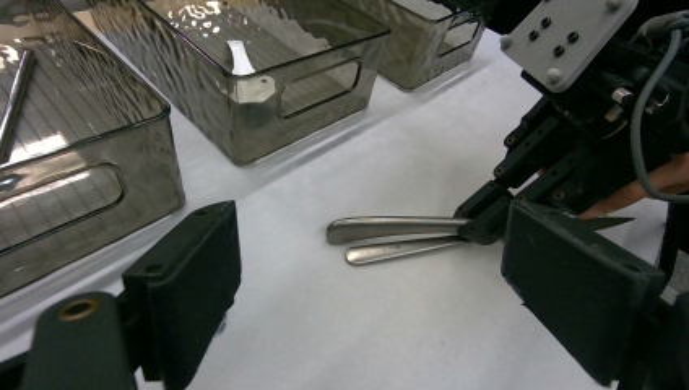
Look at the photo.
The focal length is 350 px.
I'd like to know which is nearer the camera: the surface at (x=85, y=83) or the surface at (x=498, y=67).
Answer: Out of the surface at (x=85, y=83) and the surface at (x=498, y=67), closest to the camera is the surface at (x=85, y=83).
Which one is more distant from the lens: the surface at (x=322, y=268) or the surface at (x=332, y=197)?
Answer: Given the surface at (x=322, y=268) and the surface at (x=332, y=197), the farther one from the lens is the surface at (x=332, y=197).
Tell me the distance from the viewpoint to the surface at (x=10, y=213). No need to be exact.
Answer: The surface at (x=10, y=213) has a depth from the camera of 204 millimeters.
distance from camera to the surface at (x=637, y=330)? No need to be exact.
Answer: The distance from the camera to the surface at (x=637, y=330) is 62 millimeters.
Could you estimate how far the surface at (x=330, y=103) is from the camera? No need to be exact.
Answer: In camera coordinates, the surface at (x=330, y=103) has a depth of 291 millimeters.
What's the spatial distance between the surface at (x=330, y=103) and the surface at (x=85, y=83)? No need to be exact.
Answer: In the real scene, the surface at (x=330, y=103) and the surface at (x=85, y=83) are separated by 203 millimeters, point to point.
